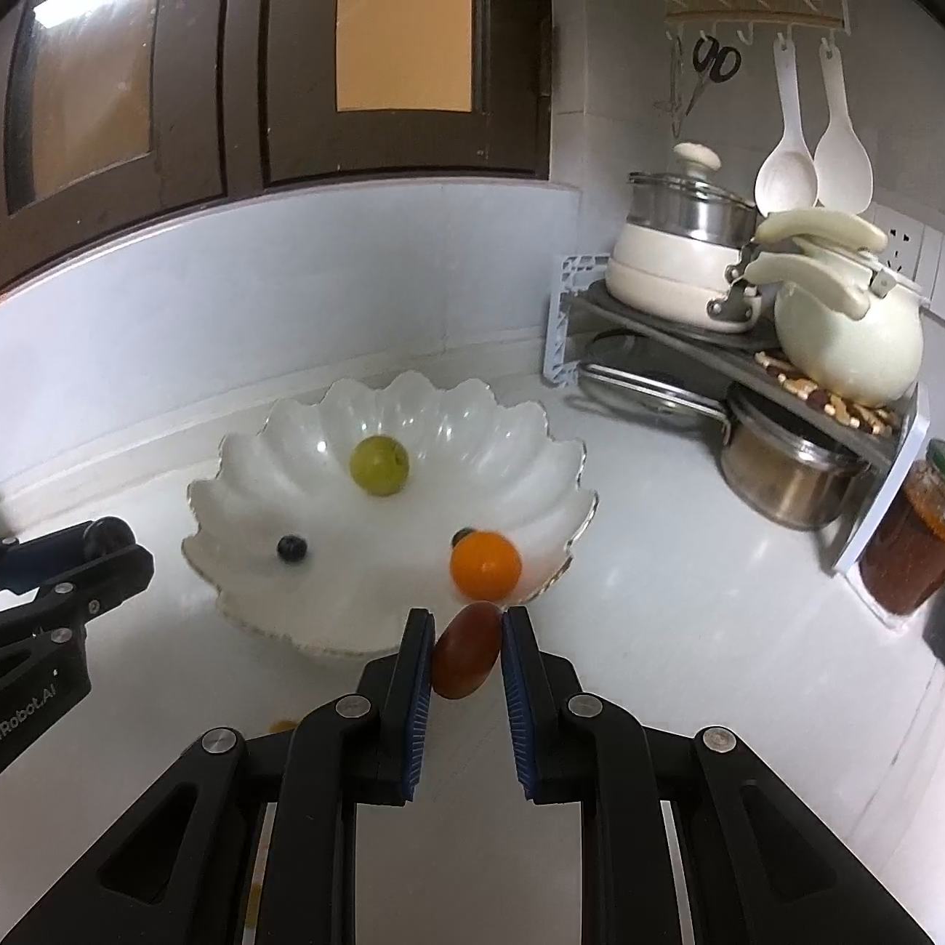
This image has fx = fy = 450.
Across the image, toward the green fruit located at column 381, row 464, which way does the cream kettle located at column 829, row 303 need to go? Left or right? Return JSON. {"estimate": "left"}
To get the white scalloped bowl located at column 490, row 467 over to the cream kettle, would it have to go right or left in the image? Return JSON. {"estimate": "right"}
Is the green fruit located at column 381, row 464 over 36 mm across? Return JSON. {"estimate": true}
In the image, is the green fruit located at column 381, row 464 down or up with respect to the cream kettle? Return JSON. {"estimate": "down"}
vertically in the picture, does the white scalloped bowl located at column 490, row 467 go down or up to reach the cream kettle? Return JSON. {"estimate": "up"}
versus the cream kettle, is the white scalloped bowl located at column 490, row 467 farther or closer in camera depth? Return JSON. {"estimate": "farther"}
